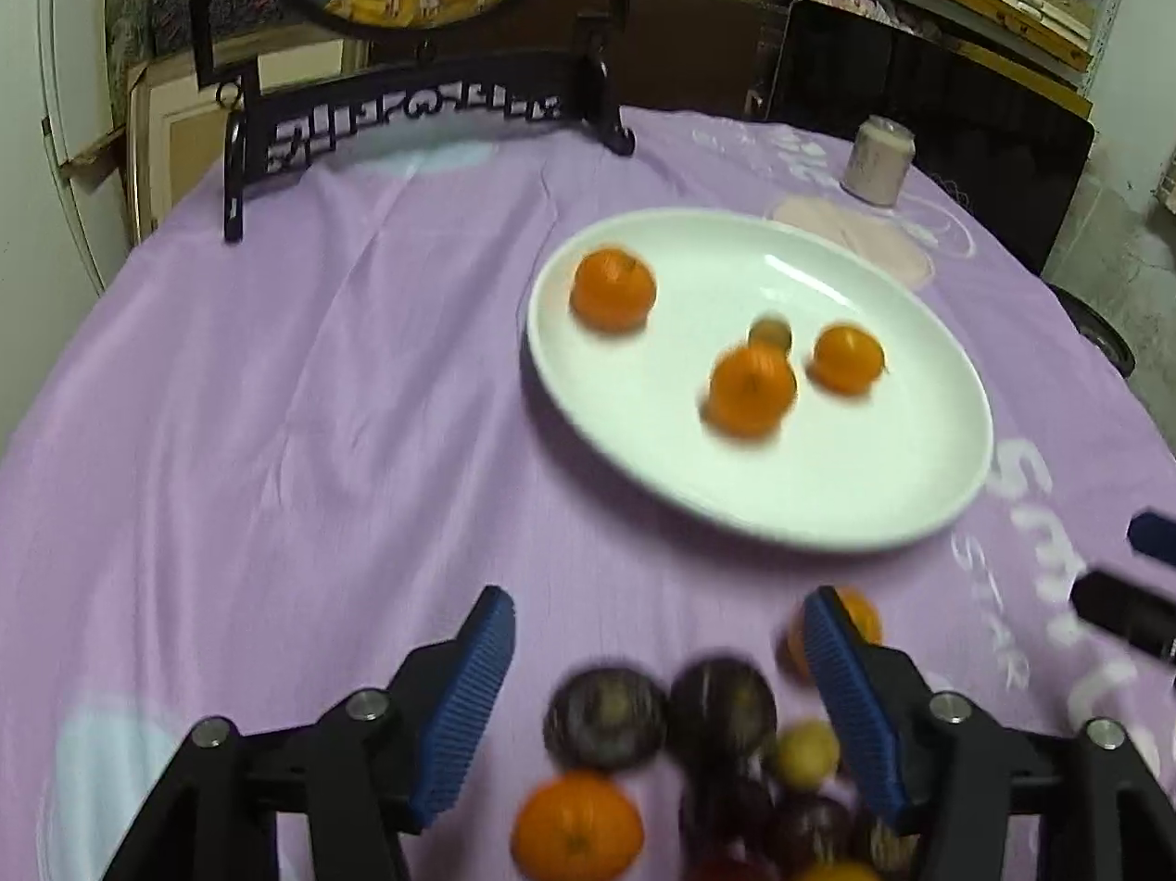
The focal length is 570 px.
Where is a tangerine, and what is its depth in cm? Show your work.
Location: (612, 293)
Edge pixels: (574, 278), (654, 304)
Apparent size = sqrt((654 - 574)^2 + (304 - 278)^2) = 84 px
Real size: about 4.4 cm
Distance from the camera = focal length * real size / apparent size = 570 * 4.4 / 84 = 29.9 cm
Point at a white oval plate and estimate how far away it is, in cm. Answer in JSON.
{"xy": [869, 472], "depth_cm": 26.9}
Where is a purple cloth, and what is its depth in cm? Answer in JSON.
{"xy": [272, 472], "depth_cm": 21.1}
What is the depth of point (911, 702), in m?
0.077
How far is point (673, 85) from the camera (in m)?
1.038
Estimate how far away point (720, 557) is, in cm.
23.2
